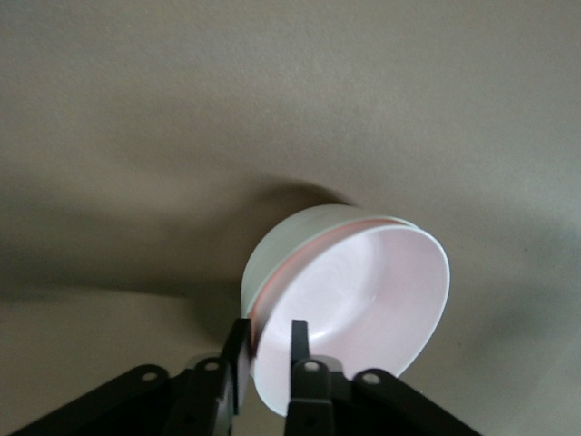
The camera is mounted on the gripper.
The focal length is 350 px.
From where the picture was taken, pixel <166, 411> is about 107 mm away.
Looking through the camera, pixel <167, 335> is about 201 mm away.
Between the white bowl at pixel <285, 244> and pixel <519, 25>, the object deeper in the scene is pixel <519, 25>.
Measured in 3D, the distance from pixel <166, 411> to the white bowl at pixel <285, 244> is 85 mm.
Pixel <175, 357> is at a depth of 210 mm.
The estimated distance from pixel <519, 25> to pixel <175, 357> is 278 mm.
